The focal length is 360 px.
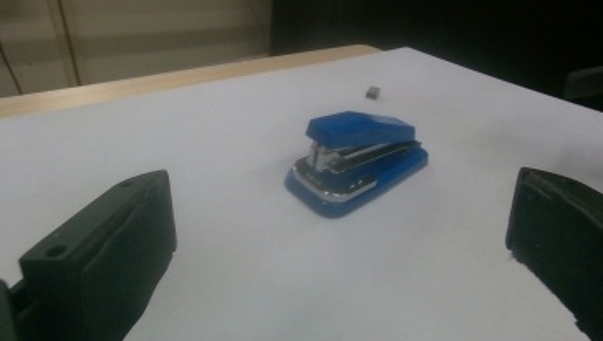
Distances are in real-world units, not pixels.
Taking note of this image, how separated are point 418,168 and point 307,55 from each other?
387 mm

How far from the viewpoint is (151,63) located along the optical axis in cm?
151.3

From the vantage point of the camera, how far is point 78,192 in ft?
0.813

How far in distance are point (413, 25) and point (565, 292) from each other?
0.969 m

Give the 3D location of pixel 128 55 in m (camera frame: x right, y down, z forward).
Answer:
(-0.694, -0.462, 1.430)

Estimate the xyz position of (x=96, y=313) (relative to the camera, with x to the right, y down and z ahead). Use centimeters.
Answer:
(-3.5, 2.4, 6.1)

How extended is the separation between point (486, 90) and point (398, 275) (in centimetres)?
41.5

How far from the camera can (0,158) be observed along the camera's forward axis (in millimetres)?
269

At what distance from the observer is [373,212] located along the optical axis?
0.864 feet

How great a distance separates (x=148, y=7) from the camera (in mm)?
1399

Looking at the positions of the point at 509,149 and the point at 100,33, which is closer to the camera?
the point at 509,149

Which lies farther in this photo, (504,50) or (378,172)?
(504,50)

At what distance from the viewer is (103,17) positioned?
1302 mm

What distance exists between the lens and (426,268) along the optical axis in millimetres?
224

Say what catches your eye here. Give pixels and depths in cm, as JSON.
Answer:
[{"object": "stapler", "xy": [358, 161], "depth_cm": 27.0}]

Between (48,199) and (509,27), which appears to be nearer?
(48,199)

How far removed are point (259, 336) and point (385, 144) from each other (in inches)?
7.02

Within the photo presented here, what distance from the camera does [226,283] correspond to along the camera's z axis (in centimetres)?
20.0
